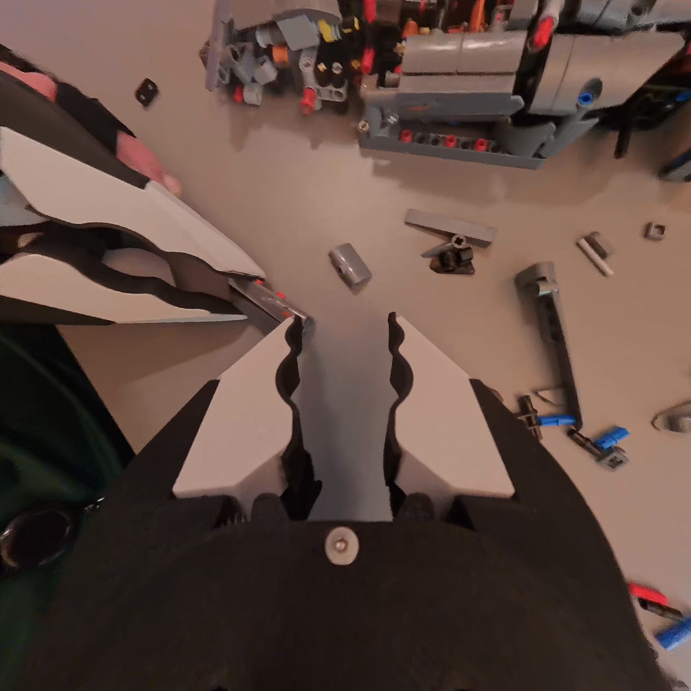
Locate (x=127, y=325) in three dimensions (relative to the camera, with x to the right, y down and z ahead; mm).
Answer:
(-142, -13, 188)

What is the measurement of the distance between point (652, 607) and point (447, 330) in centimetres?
16.8

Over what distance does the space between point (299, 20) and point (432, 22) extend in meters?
0.060

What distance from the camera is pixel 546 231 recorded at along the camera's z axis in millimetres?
159

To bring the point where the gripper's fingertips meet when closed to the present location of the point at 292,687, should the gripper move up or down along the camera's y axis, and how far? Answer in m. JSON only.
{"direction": "down", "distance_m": 0.058}

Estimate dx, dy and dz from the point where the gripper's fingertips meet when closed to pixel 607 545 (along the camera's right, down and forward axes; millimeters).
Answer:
(48, 52, -99)

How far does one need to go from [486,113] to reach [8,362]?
31.4cm

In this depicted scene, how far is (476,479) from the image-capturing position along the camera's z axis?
64 millimetres

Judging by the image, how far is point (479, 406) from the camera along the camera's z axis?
8.2cm

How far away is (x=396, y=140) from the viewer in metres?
0.161

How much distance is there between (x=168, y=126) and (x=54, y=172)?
11.3 centimetres

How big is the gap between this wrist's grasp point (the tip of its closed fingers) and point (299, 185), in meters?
0.091

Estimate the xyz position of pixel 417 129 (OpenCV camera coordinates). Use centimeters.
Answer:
(4.1, -12.2, 16.4)

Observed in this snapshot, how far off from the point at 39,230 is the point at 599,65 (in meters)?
0.250

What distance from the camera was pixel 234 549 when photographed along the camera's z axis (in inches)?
1.92

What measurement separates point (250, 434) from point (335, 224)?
13.9cm

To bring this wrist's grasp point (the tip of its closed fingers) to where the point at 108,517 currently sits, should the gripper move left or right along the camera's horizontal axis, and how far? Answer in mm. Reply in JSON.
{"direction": "left", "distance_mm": 47}

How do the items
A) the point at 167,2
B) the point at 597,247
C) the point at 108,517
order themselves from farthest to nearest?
1. the point at 167,2
2. the point at 597,247
3. the point at 108,517

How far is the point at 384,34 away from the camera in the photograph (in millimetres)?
141

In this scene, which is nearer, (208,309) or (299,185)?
(208,309)

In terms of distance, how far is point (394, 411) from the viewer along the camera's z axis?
0.081 metres

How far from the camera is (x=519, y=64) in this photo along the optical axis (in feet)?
0.415

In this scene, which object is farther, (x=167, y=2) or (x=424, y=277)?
(x=167, y=2)

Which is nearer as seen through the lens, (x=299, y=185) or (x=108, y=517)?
(x=108, y=517)

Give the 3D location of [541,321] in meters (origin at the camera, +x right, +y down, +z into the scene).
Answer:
(0.104, -0.013, 0.154)

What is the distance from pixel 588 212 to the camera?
156 mm

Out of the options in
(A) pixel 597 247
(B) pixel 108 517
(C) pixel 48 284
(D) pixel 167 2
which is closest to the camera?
(B) pixel 108 517
